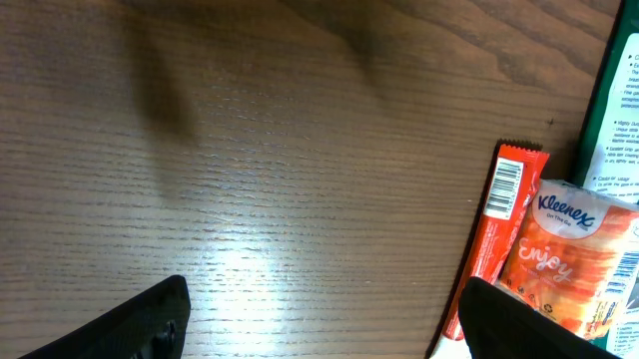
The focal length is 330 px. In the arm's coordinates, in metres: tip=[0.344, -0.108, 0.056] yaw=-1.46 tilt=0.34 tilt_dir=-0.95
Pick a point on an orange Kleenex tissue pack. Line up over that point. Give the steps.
Orange Kleenex tissue pack: at (569, 273)
Going straight down, the gripper lands at: (279, 211)
Offset right in the image ~ 0.144 m
Offset up in the image ~ -0.033 m
Image right, in the arm's axes = (cos(yaw), sin(yaw)) = (cos(-1.46), sin(-1.46)) = (0.111, -0.994)
Image up, in the arm's axes = (-sin(yaw), cos(yaw)) = (0.994, 0.111)
Move = offset right * image right + offset up * image up = 0.144 * (0.111, -0.994) + (-0.033) * (0.994, 0.111) = (-0.017, -0.147) m
Goal = tip + move = (0.344, -0.108) + (-0.017, -0.147) = (0.327, -0.255) m
Length of the move = sqrt((-0.017)**2 + (-0.147)**2) = 0.148 m
Lined up before the move (within 0.02 m)? 0.148 >= 0.02, so no
